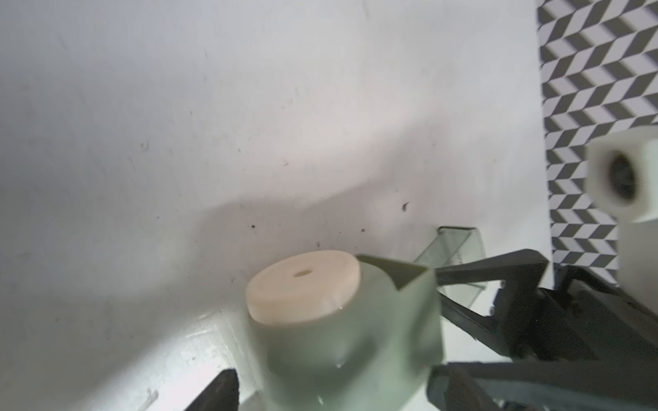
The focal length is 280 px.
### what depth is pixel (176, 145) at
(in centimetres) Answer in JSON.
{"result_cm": 11.6}

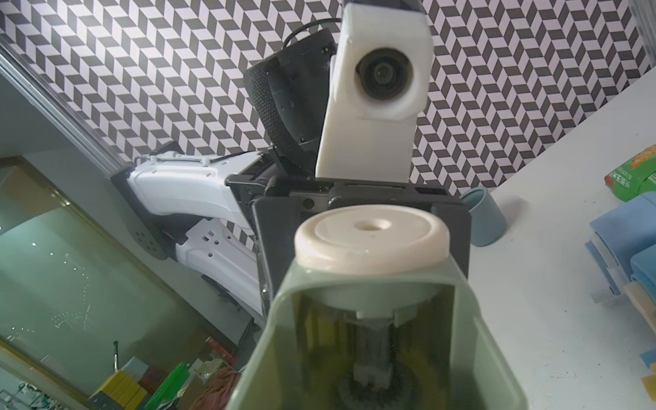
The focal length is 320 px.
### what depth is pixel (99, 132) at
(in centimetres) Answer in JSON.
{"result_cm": 67.2}

